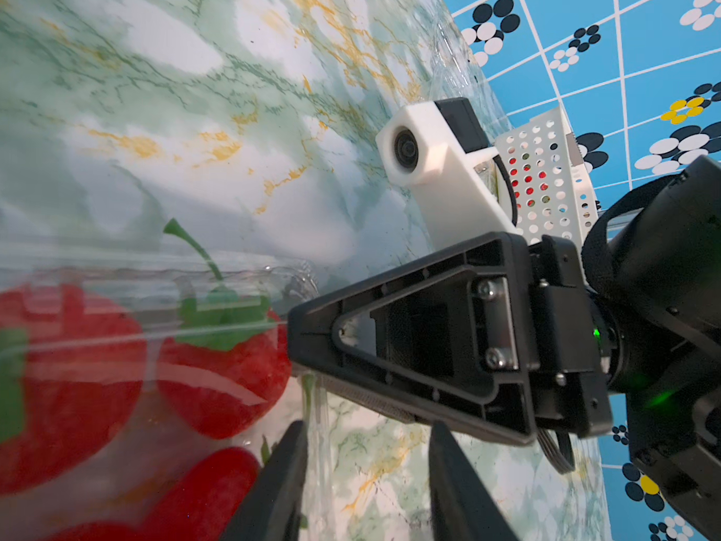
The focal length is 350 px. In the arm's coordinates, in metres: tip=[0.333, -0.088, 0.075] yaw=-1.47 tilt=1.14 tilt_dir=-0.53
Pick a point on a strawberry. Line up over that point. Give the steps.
Strawberry: pixel (185, 525)
Going straight down, the gripper lands at: (232, 425)
Gap right in the picture: about -0.016 m
Gap up in the picture: about -0.025 m
Picture right, in the arm's axes = (cos(yaw), sin(yaw)) = (cos(-1.47), sin(-1.47)) = (0.101, -0.995)
Picture up, in the arm's axes = (-sin(yaw), cos(yaw)) = (0.995, 0.101)
Move = gap right * picture right + gap up * picture up = -0.016 * (0.101, -0.995) + (-0.025) * (0.995, 0.101) = (-0.026, 0.013) m
Goal = tip + move = (0.333, -0.088) + (-0.026, 0.013) = (0.307, -0.075) m
Distance to move = sqrt((-0.026)^2 + 0.013^2) = 0.029 m
Already lined up (within 0.02 m)? 0.029 >= 0.02, so no
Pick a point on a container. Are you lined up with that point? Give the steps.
Container: pixel (48, 379)
Going straight down, the gripper lands at: (232, 425)
Gap right in the picture: about -0.057 m
Gap up in the picture: about 0.015 m
Picture right, in the arm's axes = (cos(yaw), sin(yaw)) = (cos(-1.47), sin(-1.47)) = (0.101, -0.995)
Picture up, in the arm's axes = (-sin(yaw), cos(yaw)) = (0.995, 0.101)
Move = gap right * picture right + gap up * picture up = -0.057 * (0.101, -0.995) + 0.015 * (0.995, 0.101) = (0.009, 0.058) m
Goal = tip + move = (0.333, -0.088) + (0.009, 0.058) = (0.342, -0.030) m
Distance to move = sqrt(0.009^2 + 0.058^2) = 0.059 m
Lined up (within 0.02 m)? 0.059 >= 0.02, so no
